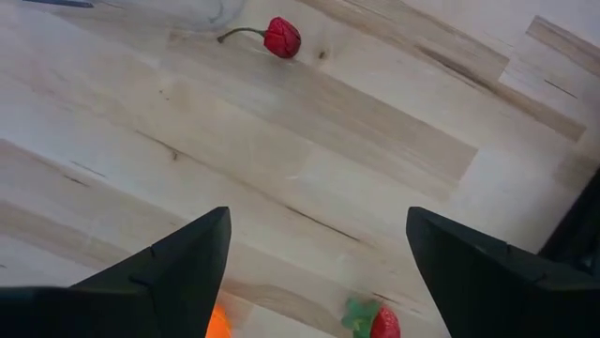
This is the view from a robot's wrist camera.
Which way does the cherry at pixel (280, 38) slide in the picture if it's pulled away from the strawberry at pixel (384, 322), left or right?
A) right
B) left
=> B
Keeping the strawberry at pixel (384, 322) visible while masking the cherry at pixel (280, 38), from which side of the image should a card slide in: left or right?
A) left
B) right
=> A
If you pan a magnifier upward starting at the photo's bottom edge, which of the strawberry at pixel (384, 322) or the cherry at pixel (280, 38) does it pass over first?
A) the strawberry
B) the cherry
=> A
